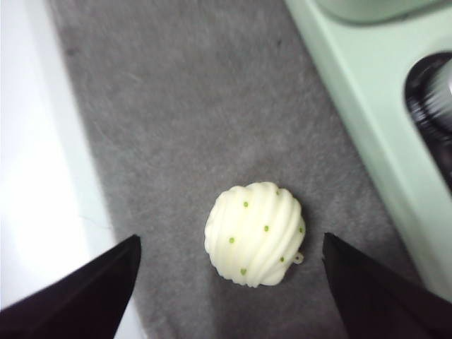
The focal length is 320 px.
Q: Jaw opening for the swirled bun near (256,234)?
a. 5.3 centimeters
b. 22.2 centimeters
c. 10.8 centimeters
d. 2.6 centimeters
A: a. 5.3 centimeters
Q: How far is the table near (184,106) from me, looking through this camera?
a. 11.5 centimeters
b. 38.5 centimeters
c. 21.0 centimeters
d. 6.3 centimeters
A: c. 21.0 centimeters
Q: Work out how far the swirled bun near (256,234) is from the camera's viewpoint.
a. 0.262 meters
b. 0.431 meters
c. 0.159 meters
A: c. 0.159 meters
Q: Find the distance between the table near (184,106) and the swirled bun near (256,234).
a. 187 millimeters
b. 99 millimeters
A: b. 99 millimeters
